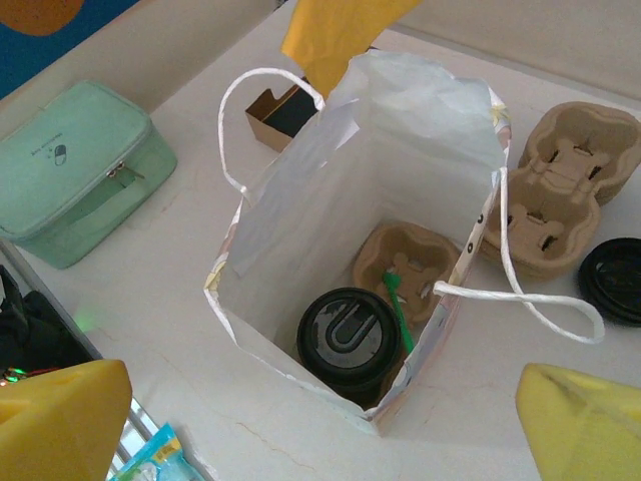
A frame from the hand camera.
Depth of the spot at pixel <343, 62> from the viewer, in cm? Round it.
44
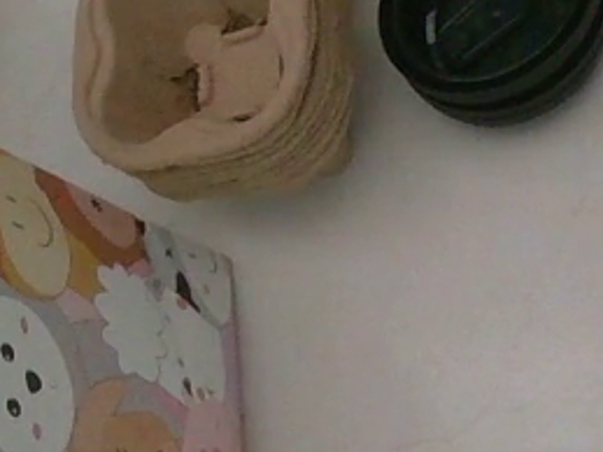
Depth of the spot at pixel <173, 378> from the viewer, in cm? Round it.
34
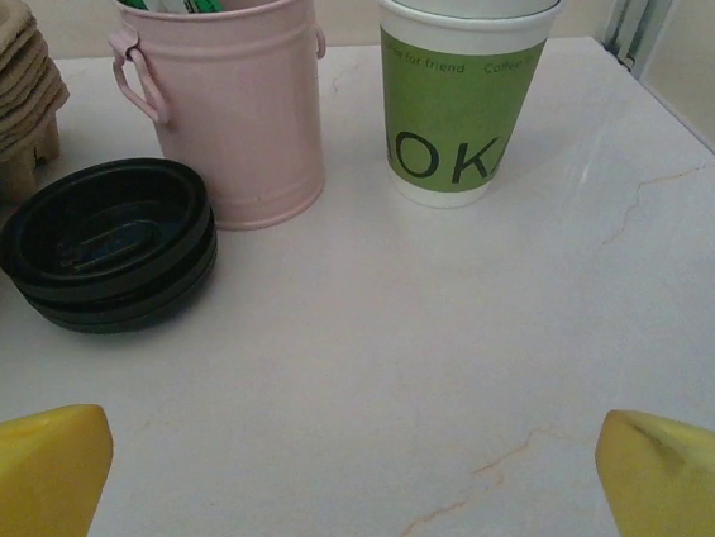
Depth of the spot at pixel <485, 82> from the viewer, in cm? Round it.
22
